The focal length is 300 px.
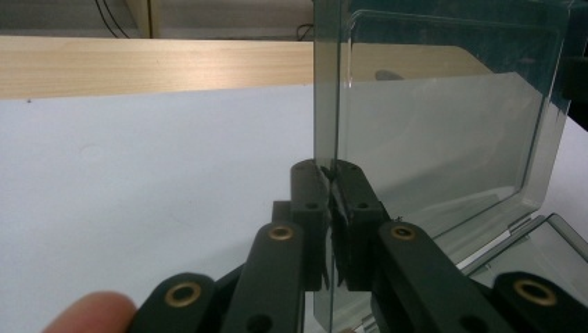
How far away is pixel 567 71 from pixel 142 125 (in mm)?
273

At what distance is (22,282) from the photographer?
130mm

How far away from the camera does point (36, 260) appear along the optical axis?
0.136 meters

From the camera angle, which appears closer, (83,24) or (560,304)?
(560,304)

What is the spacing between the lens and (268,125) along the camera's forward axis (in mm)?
234

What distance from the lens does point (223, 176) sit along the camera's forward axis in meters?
0.194

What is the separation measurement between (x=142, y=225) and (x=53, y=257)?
1.53 inches

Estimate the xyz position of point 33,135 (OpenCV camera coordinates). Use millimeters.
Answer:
(-149, -18, 171)

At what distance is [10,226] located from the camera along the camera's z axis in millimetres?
141

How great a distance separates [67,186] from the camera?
159 mm

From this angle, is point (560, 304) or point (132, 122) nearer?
point (560, 304)

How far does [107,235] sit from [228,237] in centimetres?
6.1

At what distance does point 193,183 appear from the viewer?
0.603ft

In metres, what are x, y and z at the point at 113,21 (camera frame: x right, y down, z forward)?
(-0.780, -0.624, 1.283)

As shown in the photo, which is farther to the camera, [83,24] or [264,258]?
[83,24]

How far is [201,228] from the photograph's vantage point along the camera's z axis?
0.554 feet

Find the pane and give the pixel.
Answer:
(444, 125)

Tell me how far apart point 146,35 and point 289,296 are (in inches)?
60.78
